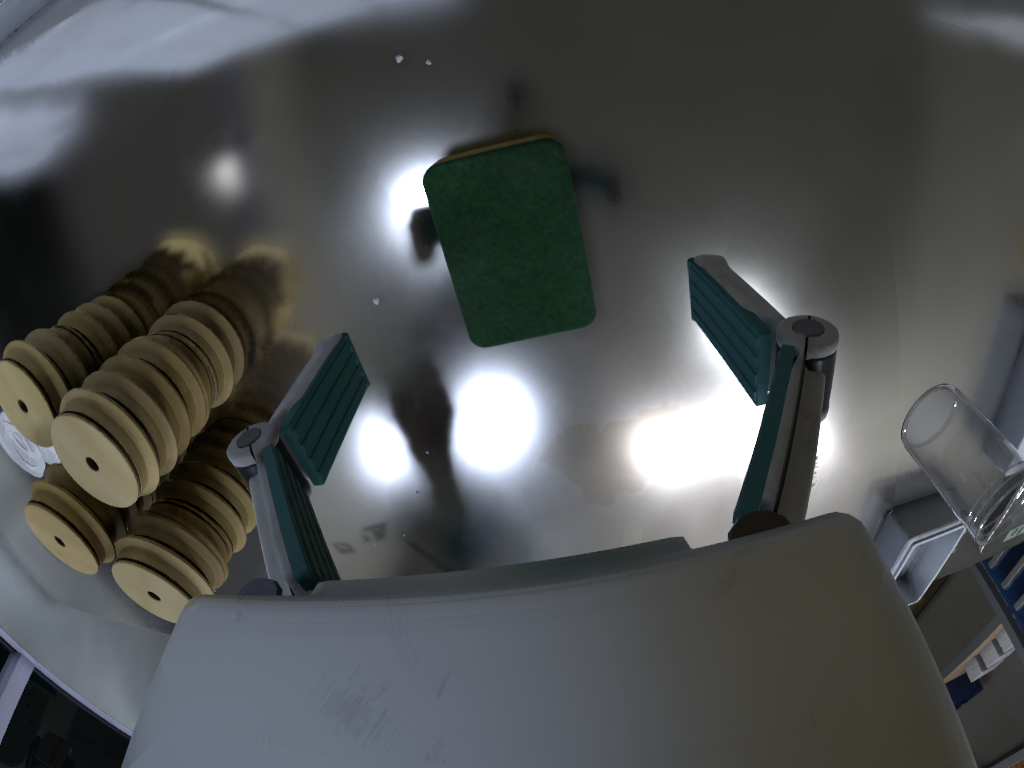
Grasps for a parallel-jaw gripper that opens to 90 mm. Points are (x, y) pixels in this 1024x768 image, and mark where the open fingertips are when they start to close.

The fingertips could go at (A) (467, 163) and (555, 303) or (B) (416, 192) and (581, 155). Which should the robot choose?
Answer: B

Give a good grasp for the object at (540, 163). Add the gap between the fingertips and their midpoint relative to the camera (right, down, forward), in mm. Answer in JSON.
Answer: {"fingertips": [[431, 255], [598, 218]], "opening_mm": 87, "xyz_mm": [1, -75, 242]}

